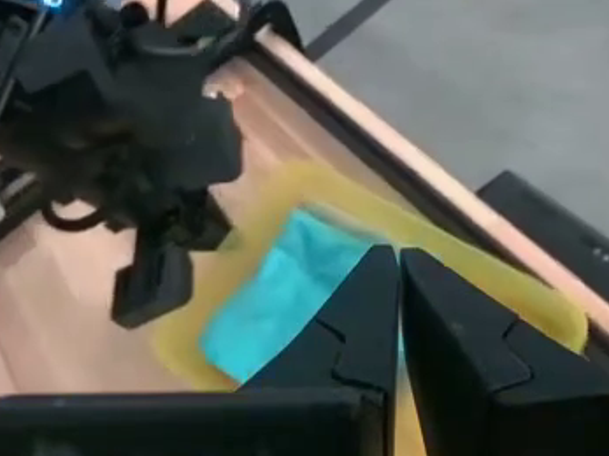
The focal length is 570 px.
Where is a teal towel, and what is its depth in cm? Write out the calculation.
Position in the image: (315, 255)
Edge pixels: (218, 367), (334, 226)
Size in pixels = √((334 − 218)² + (367 − 226)²) = 183 px
Physical size ≈ 14.4 cm
Depth = focal length × physical size / size in pixels = 570 × 14.4 / 183 = 44.9 cm
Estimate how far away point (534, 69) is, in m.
1.551
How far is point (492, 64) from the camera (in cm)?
158.6
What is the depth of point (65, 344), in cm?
49.2
